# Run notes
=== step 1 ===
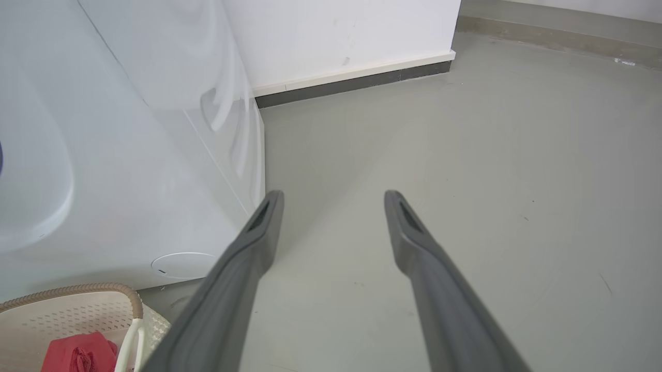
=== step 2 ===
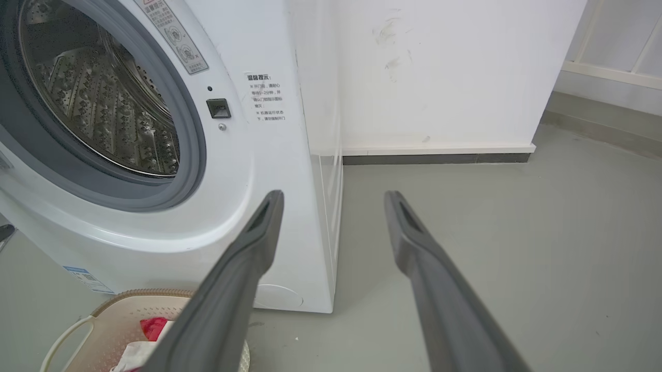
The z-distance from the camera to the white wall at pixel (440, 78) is 0.782 m.
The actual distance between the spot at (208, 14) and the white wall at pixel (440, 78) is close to 0.746 m.
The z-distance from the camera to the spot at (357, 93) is 0.845 m.
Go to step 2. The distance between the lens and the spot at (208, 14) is 0.212 m.
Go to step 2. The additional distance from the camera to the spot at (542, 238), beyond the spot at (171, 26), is 0.430 m.
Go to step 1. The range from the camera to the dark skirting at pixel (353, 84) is 0.886 m.
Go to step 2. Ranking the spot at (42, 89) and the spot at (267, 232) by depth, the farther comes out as the spot at (42, 89).
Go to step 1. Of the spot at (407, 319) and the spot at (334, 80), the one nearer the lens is the spot at (407, 319).
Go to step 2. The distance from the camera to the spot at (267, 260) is 0.089 m.
